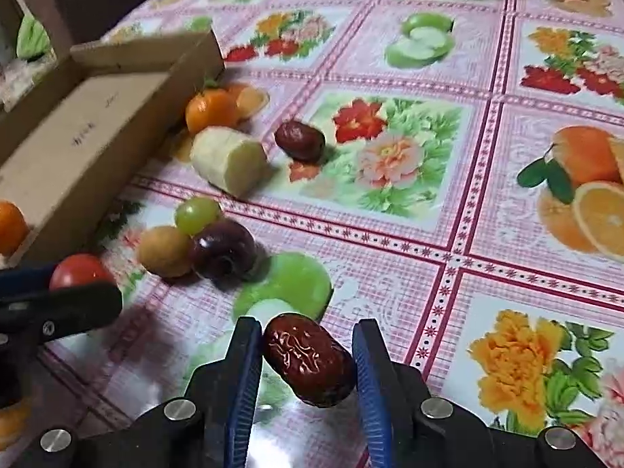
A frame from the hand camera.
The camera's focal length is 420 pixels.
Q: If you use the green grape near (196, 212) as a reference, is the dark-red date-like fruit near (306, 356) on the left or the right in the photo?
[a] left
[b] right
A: b
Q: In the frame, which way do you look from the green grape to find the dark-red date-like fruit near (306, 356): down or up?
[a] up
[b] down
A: b
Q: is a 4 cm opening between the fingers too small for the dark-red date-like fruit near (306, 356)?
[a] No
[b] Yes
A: a
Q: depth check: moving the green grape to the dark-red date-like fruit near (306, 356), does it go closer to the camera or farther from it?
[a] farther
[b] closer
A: b
